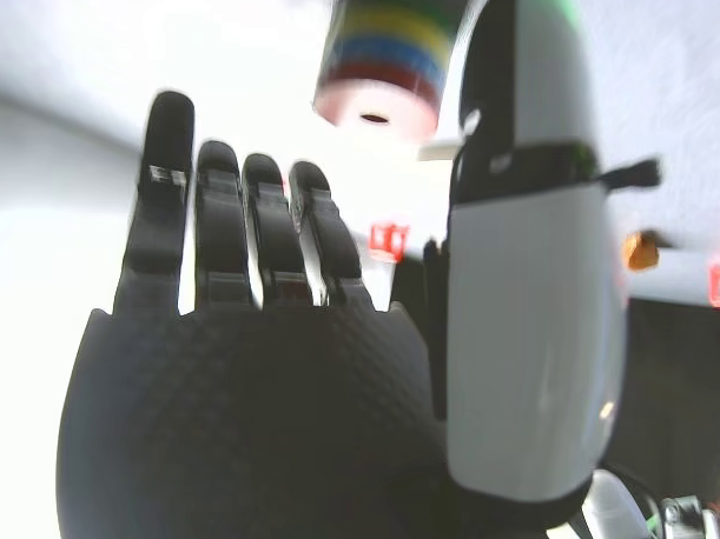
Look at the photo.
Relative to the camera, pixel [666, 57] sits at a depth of 126 mm.
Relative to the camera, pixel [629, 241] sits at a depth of 316 mm.
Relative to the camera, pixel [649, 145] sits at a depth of 182 mm.
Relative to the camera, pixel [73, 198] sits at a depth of 359 mm.
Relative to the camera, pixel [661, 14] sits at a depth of 110 mm.
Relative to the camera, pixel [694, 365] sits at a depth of 933 mm.
